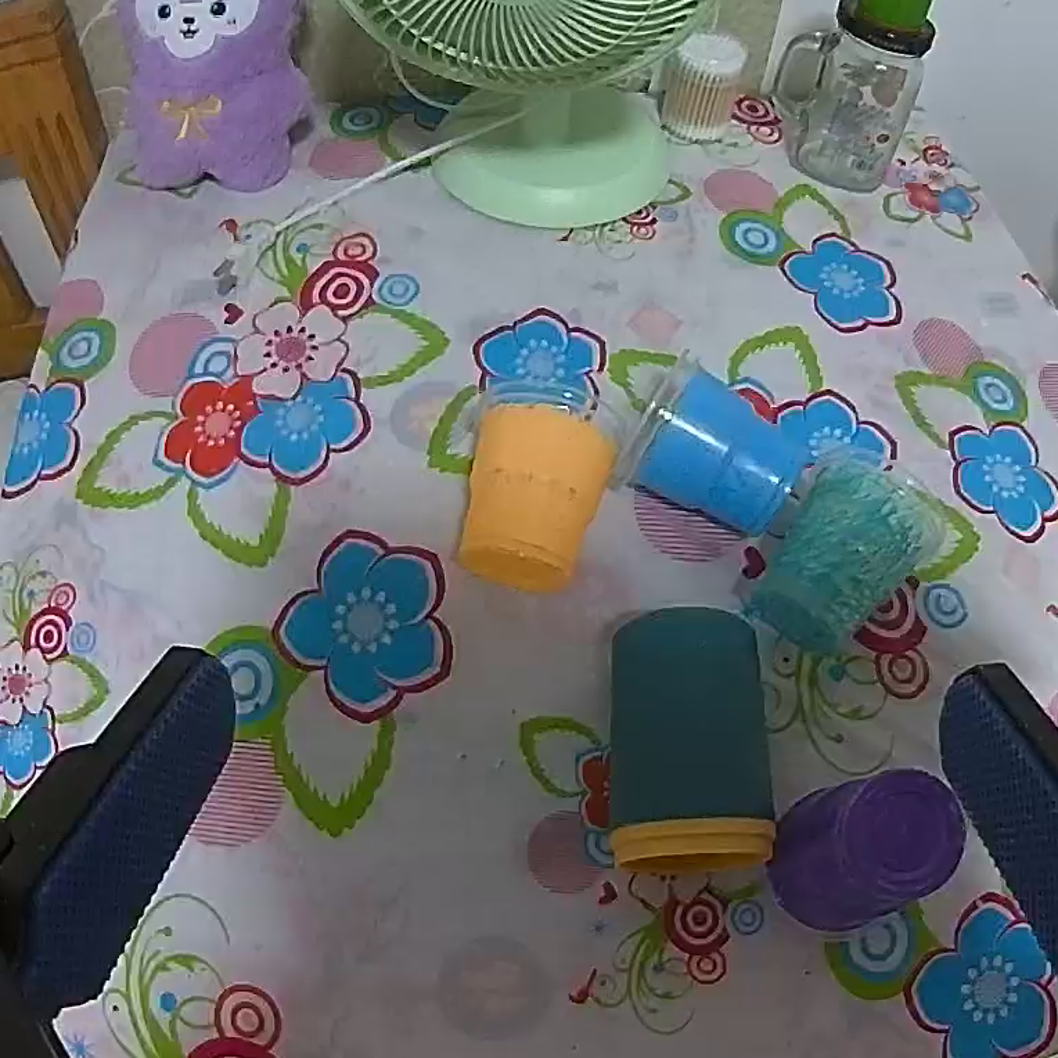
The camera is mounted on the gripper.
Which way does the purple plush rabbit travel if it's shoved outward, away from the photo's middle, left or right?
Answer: Left
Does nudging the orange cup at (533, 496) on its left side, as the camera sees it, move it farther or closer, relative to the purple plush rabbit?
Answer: Farther
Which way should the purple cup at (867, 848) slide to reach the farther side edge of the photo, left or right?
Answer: Left
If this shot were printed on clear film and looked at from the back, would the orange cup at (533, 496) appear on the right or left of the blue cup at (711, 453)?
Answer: Right
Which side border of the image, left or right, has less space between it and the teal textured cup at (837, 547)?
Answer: Right
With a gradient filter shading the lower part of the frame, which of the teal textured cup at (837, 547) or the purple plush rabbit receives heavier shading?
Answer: The teal textured cup
